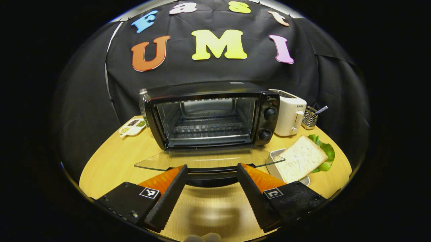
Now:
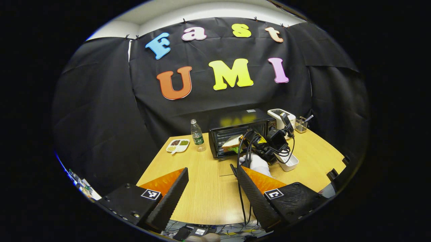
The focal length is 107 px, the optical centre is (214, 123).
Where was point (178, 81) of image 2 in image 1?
[151, 51]
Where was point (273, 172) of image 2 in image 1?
hidden
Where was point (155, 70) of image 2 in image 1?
[131, 43]
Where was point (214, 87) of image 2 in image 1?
[194, 56]
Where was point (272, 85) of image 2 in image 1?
[272, 62]
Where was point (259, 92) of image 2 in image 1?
[254, 68]
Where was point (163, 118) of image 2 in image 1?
[129, 95]
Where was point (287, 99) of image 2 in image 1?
[289, 84]
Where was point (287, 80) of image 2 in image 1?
[291, 61]
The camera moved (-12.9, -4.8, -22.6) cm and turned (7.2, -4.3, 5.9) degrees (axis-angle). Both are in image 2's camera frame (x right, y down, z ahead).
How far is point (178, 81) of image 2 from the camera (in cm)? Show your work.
In image 1: (151, 51)
Lens distortion: too large to triangulate
Depth ≈ 77.3 cm
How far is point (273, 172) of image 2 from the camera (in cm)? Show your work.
In image 1: hidden, so can't triangulate
Depth ≈ 35.9 cm
